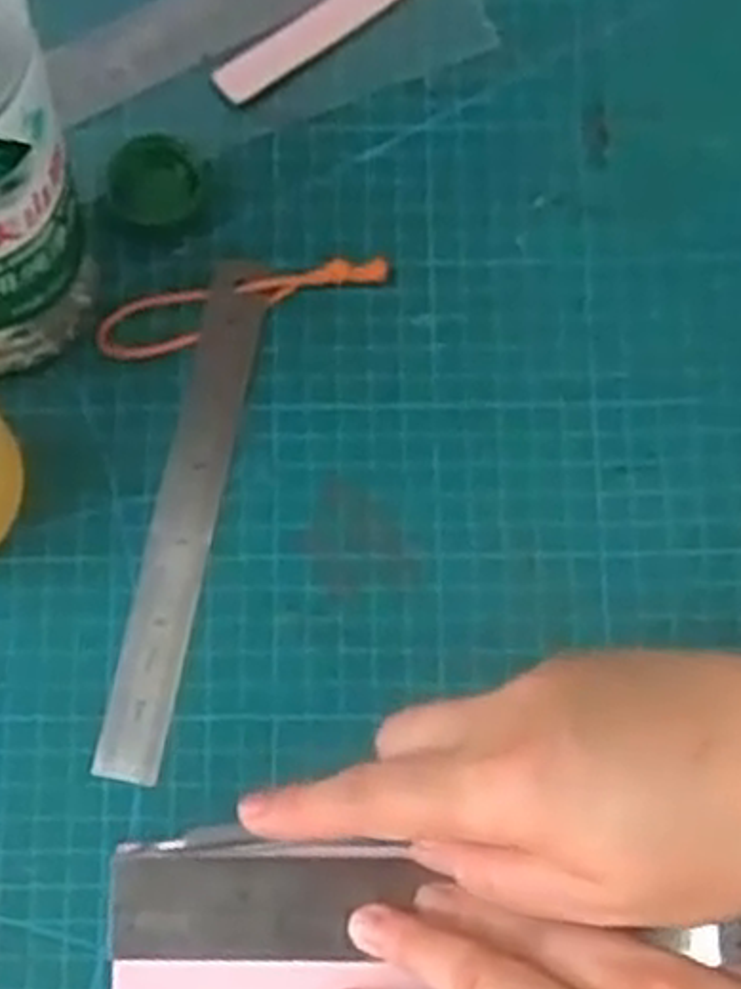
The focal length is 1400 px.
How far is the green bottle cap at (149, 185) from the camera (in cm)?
44.5
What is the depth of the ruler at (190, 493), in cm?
42.9
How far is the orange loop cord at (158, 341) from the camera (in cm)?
44.2
